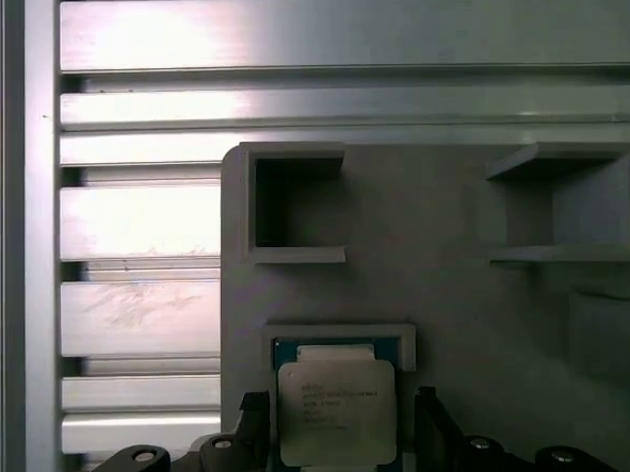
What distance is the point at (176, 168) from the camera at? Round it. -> The point at (176, 168) sits about 18 centimeters away.
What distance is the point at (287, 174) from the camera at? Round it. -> The point at (287, 174) sits about 16 centimeters away.
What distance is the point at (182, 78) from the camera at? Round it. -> The point at (182, 78) sits about 18 centimeters away.
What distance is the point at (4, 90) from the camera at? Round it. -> The point at (4, 90) sits about 18 centimeters away.
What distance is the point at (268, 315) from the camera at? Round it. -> The point at (268, 315) sits about 17 centimeters away.
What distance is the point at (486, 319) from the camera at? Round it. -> The point at (486, 319) sits about 17 centimeters away.
